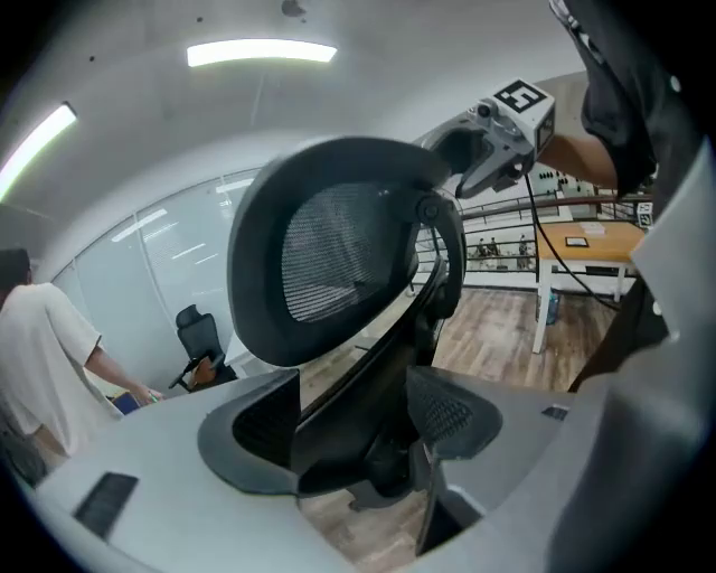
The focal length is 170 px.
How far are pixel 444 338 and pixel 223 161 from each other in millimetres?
2913

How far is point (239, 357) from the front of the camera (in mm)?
783

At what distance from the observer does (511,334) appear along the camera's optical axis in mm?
1063

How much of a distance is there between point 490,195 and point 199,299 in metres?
4.05

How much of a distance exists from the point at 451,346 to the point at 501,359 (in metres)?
0.41

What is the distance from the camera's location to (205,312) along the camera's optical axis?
135.9 cm

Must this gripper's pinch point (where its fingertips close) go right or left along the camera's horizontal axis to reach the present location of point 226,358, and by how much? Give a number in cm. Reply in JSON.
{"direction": "left", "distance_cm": 77.6}

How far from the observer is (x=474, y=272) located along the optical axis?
1973mm

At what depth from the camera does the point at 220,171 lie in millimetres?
1313

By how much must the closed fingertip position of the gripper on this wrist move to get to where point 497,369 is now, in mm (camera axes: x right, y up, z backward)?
(939, -508, -769)

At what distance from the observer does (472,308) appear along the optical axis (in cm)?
157.8

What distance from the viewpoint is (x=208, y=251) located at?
1.36 m

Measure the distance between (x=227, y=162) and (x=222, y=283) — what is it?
1.35 meters

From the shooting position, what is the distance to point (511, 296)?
1454 mm

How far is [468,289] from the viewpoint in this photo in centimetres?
194.9

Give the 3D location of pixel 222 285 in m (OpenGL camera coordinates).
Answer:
(-1.379, 0.011, -1.457)

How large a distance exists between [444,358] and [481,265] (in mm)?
1518

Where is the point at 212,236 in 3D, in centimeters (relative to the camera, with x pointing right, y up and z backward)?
(-147.2, 51.2, -136.5)

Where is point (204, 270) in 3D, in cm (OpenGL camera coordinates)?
(-152.9, 16.8, -134.4)

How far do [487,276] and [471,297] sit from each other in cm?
43.8
